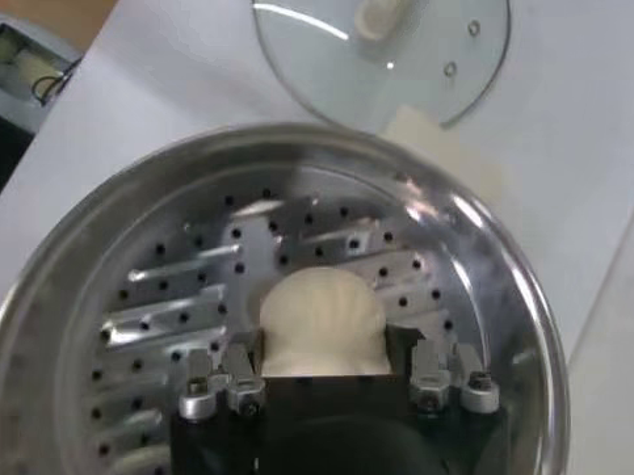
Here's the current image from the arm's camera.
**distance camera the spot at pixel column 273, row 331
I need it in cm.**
22.6 centimeters

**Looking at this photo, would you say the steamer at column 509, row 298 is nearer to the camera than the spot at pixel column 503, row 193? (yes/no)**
yes

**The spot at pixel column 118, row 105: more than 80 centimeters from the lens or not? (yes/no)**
no

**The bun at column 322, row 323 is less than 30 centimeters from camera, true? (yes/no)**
yes

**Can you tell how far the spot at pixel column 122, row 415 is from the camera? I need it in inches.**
10.5 inches

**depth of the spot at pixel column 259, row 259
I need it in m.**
0.285 meters

